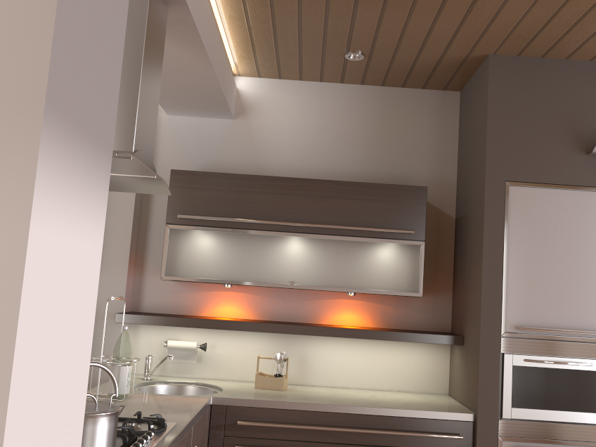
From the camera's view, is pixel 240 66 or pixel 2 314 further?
pixel 240 66

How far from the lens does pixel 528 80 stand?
10.3ft

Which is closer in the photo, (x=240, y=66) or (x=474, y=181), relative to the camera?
(x=474, y=181)

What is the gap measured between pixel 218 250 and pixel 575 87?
6.66 feet

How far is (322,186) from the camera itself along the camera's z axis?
11.1 feet

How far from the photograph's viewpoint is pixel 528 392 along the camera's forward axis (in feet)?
9.73

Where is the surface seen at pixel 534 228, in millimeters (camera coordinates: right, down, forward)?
(1171, 26, 3058)

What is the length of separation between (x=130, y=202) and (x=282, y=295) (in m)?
1.02

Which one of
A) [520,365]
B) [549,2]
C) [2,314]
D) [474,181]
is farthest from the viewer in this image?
[474,181]

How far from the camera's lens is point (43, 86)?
113 cm

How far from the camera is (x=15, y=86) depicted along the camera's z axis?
1.14 m

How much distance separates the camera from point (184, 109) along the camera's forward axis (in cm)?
360

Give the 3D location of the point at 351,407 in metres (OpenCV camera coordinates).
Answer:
(0.26, 0.88, 3.00)

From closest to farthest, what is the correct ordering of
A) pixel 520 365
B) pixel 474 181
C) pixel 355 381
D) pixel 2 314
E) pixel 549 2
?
pixel 2 314 → pixel 549 2 → pixel 520 365 → pixel 474 181 → pixel 355 381

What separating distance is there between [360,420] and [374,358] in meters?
0.62

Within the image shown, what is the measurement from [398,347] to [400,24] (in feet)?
5.85

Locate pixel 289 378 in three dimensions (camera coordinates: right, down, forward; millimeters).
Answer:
(-50, 885, 3570)

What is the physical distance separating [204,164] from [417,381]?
1773 millimetres

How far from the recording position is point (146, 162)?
2088mm

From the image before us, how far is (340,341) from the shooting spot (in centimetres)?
359

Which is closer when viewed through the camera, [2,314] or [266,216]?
[2,314]

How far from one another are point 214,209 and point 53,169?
218 centimetres

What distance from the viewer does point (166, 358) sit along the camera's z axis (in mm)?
3339
